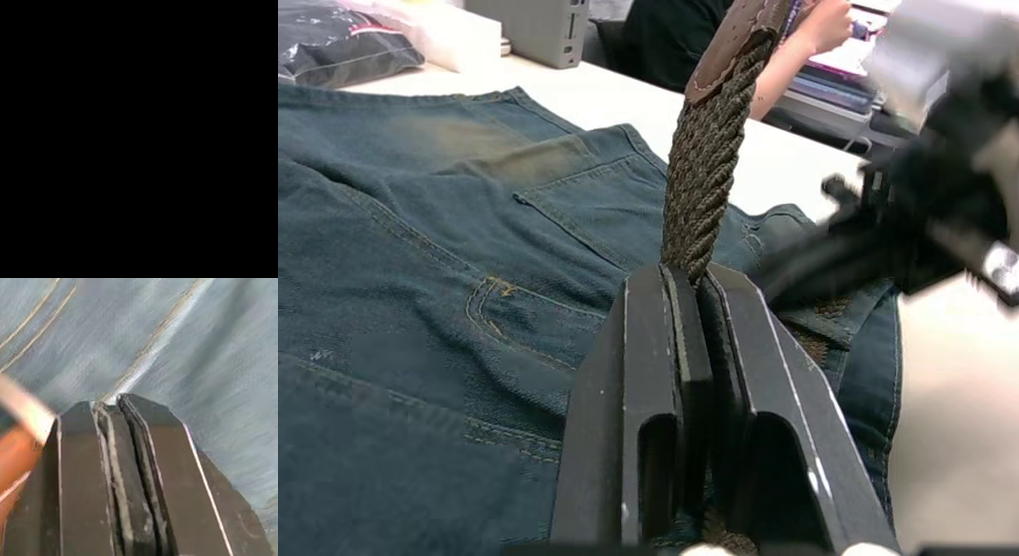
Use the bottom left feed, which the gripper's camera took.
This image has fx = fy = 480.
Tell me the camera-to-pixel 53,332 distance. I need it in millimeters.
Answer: 137
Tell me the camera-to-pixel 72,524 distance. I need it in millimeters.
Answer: 61
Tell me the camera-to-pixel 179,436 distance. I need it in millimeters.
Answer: 76
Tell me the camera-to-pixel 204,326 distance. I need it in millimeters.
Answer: 144
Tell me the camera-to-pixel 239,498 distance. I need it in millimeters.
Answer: 70
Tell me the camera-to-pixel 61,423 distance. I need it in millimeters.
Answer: 78
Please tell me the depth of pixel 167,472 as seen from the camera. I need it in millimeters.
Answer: 70
